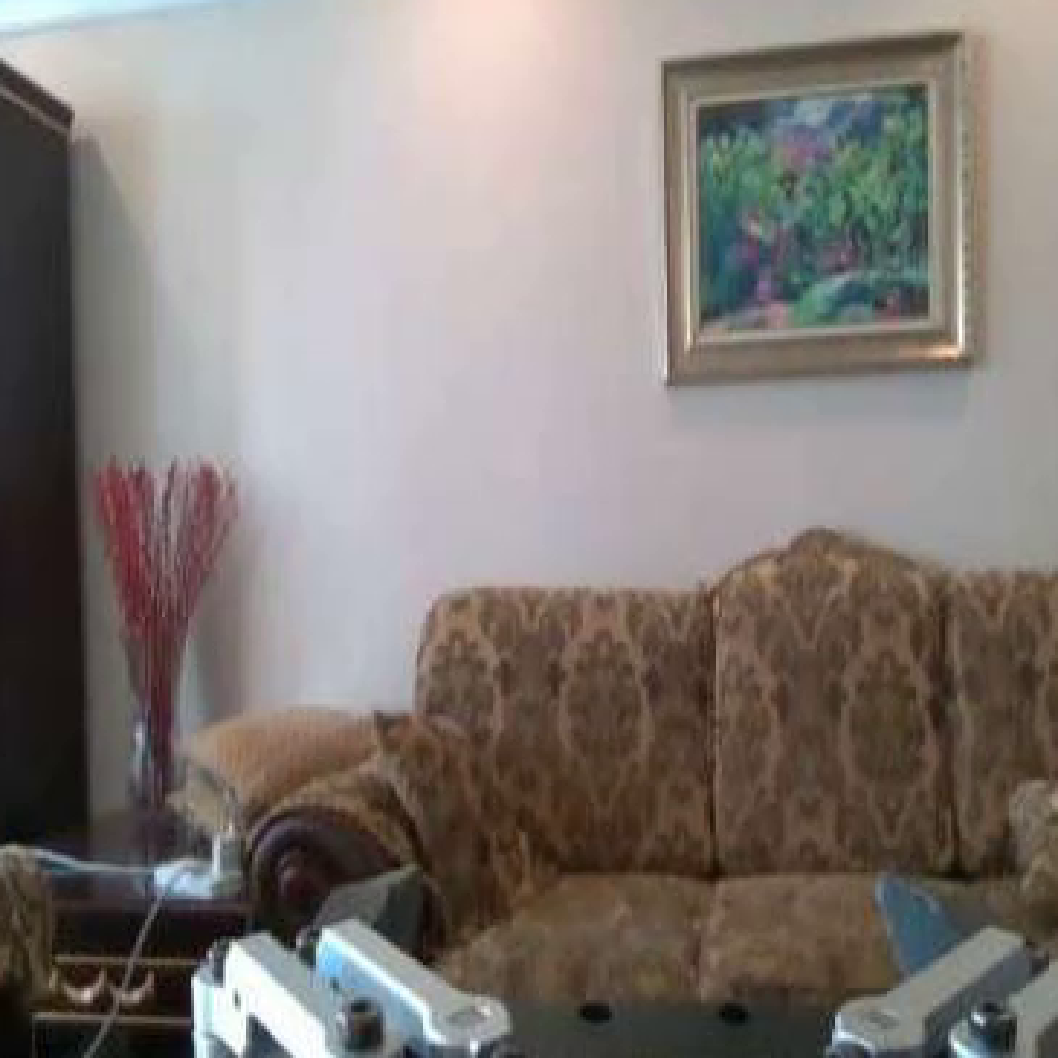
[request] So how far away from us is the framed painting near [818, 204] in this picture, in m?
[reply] 2.441 m.
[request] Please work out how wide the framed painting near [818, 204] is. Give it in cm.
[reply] 77.8 cm.
